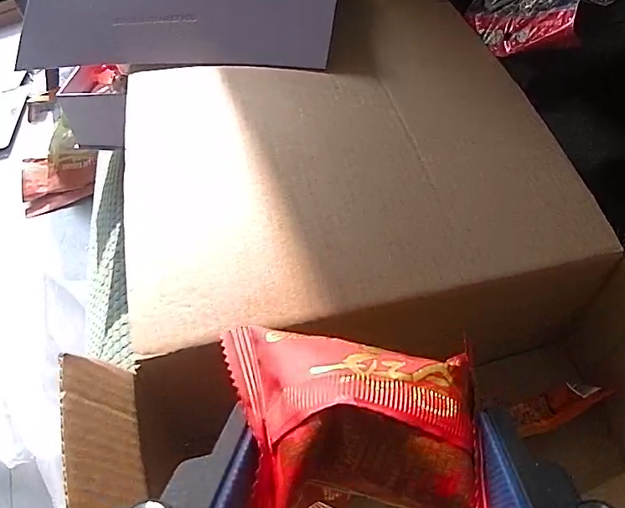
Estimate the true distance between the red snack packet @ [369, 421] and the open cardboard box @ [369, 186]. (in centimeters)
15.1 centimeters
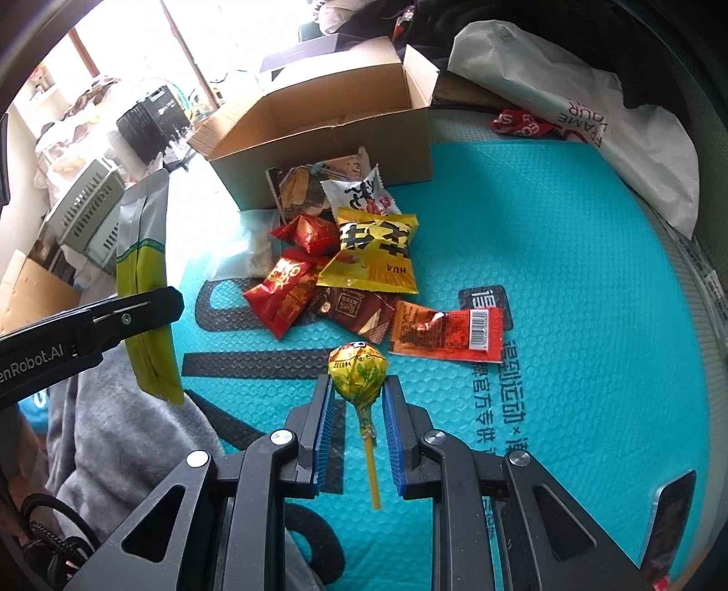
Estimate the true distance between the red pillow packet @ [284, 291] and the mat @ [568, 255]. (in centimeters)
25.0 centimeters
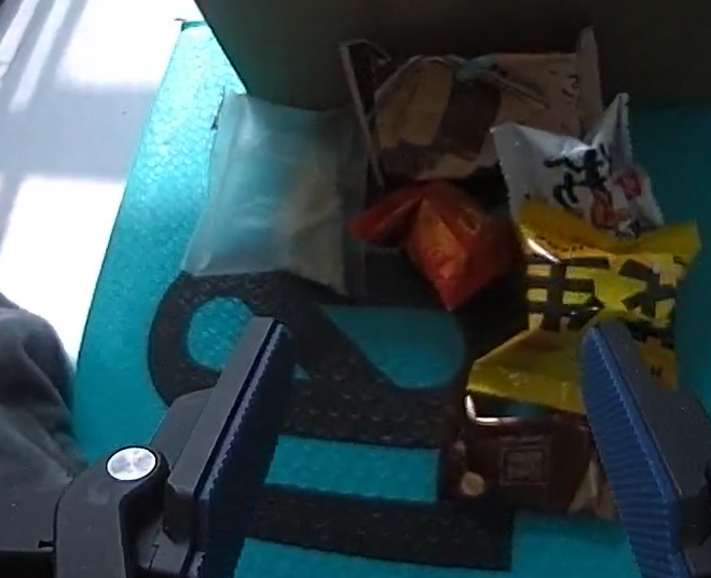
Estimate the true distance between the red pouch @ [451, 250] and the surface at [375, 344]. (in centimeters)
5.4 centimeters
